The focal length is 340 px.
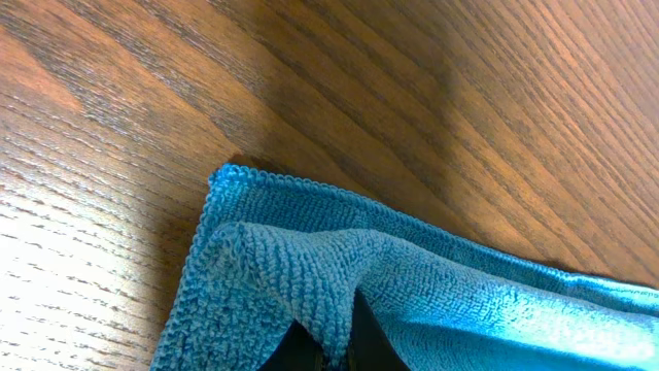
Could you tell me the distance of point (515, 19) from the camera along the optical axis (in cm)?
14.1

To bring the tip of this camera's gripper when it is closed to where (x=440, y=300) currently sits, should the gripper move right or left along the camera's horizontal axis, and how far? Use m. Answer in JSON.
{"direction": "right", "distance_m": 0.040}

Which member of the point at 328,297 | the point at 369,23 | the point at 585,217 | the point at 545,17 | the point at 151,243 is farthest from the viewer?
the point at 585,217

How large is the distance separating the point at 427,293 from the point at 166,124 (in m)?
0.099

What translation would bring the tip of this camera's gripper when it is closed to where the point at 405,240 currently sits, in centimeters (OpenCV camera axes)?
(2.7, -1.4, 2.5)

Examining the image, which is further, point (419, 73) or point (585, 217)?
point (585, 217)

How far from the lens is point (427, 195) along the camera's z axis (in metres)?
0.131

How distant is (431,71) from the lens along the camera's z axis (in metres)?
0.127

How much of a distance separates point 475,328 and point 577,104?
0.119 meters

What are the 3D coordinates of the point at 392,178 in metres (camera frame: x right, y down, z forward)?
(0.022, -0.003, 0.124)

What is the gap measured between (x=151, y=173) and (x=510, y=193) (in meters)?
0.142

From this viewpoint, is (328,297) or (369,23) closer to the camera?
(328,297)

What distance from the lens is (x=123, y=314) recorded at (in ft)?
0.305

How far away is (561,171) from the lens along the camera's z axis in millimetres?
163

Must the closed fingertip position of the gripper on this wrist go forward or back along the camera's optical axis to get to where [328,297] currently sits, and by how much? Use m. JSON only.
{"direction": "back", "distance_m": 0.022}

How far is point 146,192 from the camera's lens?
0.092m

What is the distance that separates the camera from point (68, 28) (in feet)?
0.269

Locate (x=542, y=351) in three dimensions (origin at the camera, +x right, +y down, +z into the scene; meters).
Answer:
(0.099, 0.078, 0.155)

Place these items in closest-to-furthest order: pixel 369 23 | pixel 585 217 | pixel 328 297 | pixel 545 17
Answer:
pixel 328 297 < pixel 369 23 < pixel 545 17 < pixel 585 217

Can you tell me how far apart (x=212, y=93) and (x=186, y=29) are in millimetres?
18

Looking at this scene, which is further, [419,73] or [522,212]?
[522,212]

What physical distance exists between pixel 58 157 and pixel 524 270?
180 millimetres

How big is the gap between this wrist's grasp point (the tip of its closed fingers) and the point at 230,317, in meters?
0.028

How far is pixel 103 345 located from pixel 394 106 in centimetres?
11.7

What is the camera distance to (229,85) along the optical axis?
0.098 metres

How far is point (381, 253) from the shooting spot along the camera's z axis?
10.8cm

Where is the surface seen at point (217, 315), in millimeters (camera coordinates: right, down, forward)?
(-32, 36, 92)
